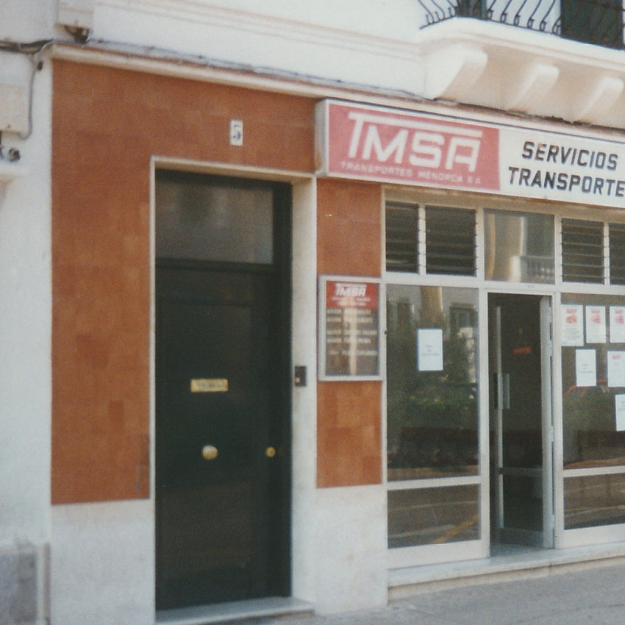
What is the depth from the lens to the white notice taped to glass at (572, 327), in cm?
1009.4
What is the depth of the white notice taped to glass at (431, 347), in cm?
905.5
